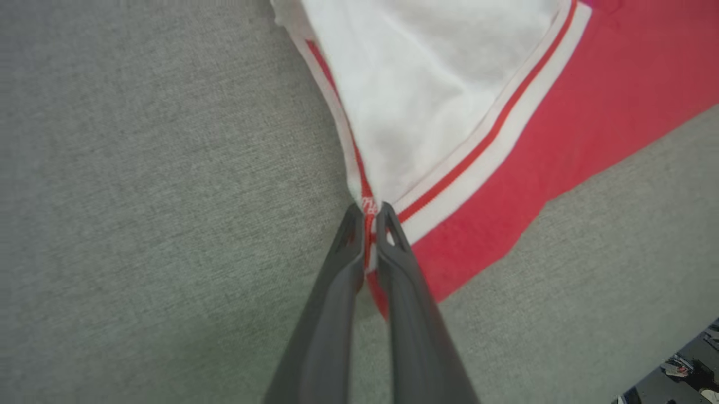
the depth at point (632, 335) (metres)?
Estimated at 0.140 m.

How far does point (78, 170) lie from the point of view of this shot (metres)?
The depth is 0.104 m.

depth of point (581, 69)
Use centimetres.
The camera is 13.3 cm from point (581, 69).

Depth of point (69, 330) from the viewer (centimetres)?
Maybe 9.9 cm.

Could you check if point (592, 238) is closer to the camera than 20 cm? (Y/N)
Y

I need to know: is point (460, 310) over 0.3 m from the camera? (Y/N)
N

